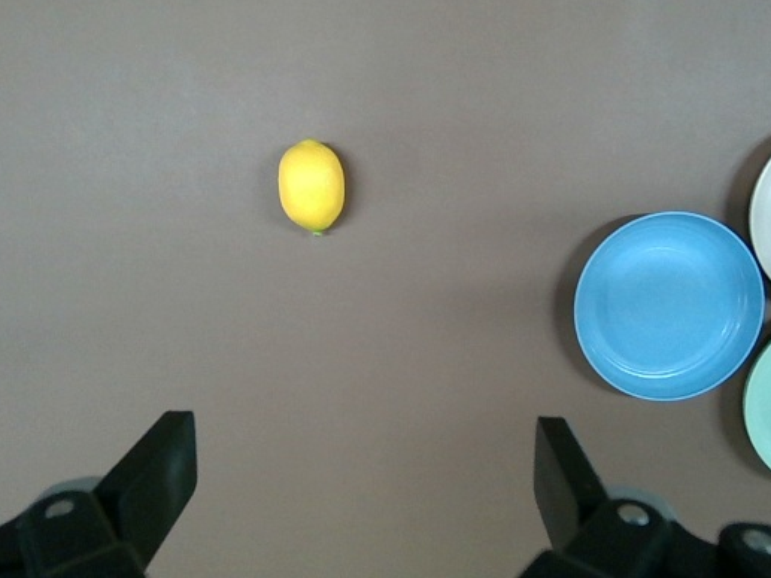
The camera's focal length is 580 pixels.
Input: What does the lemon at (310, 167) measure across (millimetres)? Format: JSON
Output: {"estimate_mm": 60}
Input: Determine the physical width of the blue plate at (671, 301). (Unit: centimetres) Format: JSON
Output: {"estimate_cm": 19.2}
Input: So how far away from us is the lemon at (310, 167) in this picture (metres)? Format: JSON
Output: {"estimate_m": 0.536}
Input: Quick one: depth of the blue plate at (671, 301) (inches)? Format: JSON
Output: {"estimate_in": 23.5}
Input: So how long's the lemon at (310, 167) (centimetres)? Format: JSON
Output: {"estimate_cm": 8.7}
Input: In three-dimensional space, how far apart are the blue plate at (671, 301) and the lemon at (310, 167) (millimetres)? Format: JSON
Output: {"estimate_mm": 392}
